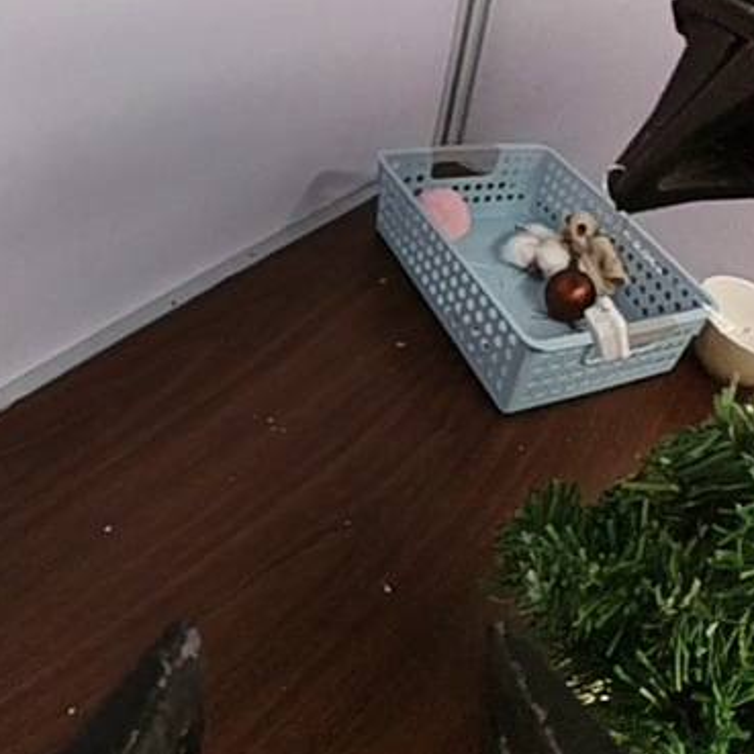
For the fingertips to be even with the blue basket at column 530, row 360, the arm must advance 35.0 cm.
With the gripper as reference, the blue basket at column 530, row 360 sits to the right.
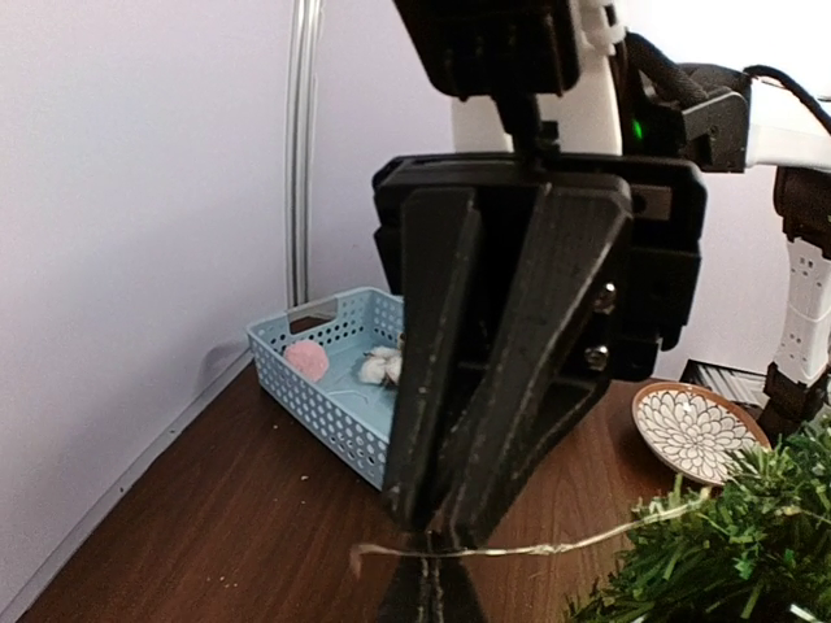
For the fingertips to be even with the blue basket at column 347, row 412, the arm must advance 25.1 cm.
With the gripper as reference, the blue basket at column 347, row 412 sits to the left.
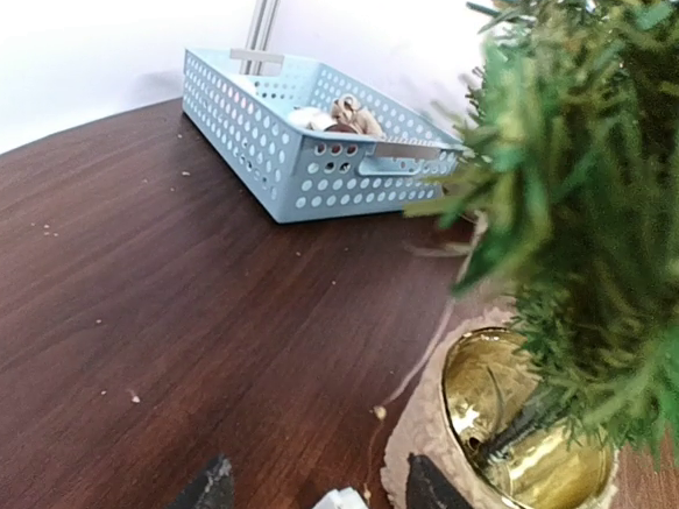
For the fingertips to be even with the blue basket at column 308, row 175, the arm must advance 22.0 cm.
